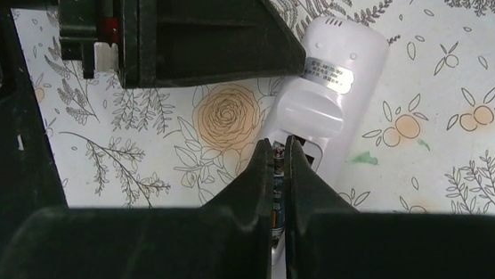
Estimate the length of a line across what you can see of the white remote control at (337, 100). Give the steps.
Real size ≈ 4.1 cm
Edge pixels: (288, 78), (364, 112)
Size in pixels = sqrt((364 - 288)^2 + (112 - 78)^2) = 83 px
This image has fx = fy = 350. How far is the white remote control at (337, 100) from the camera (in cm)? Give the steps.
Depth = focal length * real size / size in pixels = 350 * 4.1 / 83 = 17.3 cm
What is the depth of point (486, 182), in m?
0.165
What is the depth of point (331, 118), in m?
0.166
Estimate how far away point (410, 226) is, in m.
0.033
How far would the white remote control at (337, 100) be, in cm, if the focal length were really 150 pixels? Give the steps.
Depth = focal length * real size / size in pixels = 150 * 4.1 / 83 = 7.4 cm
